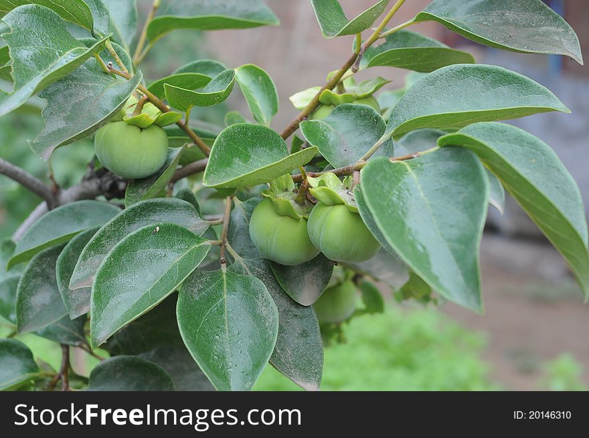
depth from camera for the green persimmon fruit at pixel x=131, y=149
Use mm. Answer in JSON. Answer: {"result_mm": 557}
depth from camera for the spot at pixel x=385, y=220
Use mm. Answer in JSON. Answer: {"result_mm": 440}
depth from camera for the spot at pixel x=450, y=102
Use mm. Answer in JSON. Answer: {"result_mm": 525}
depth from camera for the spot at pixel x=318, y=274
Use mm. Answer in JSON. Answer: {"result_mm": 553}
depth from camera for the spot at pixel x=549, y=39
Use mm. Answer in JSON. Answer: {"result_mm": 548}
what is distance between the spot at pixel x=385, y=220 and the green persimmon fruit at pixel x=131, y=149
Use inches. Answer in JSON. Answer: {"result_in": 7.4}
